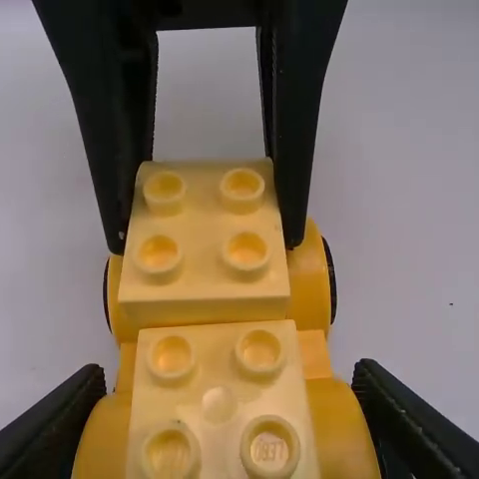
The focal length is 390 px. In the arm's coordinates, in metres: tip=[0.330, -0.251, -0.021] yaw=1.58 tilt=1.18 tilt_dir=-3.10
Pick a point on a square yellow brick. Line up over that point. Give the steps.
Square yellow brick: pixel (219, 400)
Where the gripper would land: (229, 384)
Offset right in the image ~ 0.001 m
Offset up in the image ~ -0.013 m
Image right, in the arm's axes = (cos(yaw), sin(yaw)) = (cos(1.58), sin(1.58)) = (-0.009, 1.000)
Image up, in the arm's axes = (-sin(yaw), cos(yaw)) = (-1.000, -0.009)
Move = offset right * image right + offset up * image up = 0.001 * (-0.009, 1.000) + (-0.013) * (-1.000, -0.009) = (0.013, 0.001) m
New position = tip + move = (0.330, -0.251) + (0.013, 0.001) = (0.343, -0.250) m
Length of the move = sqrt(0.013**2 + 0.001**2) = 0.013 m
Lined up to begin with (within 0.02 m)? 0.013 < 0.02, so yes
